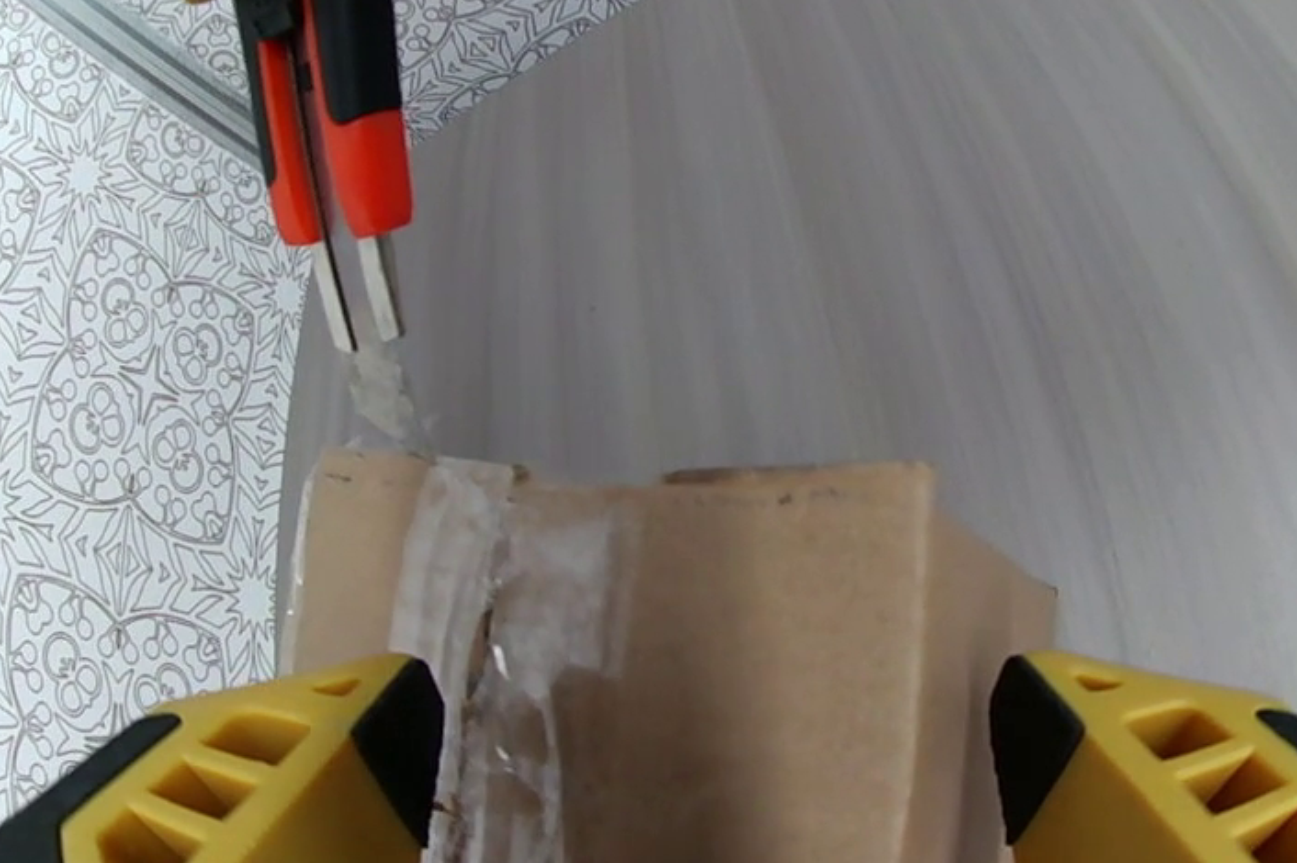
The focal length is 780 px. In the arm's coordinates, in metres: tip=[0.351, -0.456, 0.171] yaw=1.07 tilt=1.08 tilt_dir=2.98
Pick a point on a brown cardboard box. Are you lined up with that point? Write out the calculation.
Brown cardboard box: at (726, 676)
Where the gripper would land, going straight down: (740, 711)
Offset right in the picture ≈ -0.002 m
Offset up in the picture ≈ 0.004 m
Picture right, in the arm's axes = (cos(yaw), sin(yaw)) = (cos(1.07), sin(1.07)) = (0.480, 0.877)
Picture up, in the arm's axes = (-sin(yaw), cos(yaw)) = (-0.877, 0.480)
Move = offset right × picture right + offset up × picture up = -0.002 × (0.480, 0.877) + 0.004 × (-0.877, 0.480) = (-0.004, 0.000) m
Target = tip + move = (0.351, -0.456) + (-0.004, 0.000) = (0.347, -0.456) m
Length of the move = √((-0.004)² + 0.000²) = 0.004 m
Lined up (within 0.02 m)? 0.004 < 0.02, so yes
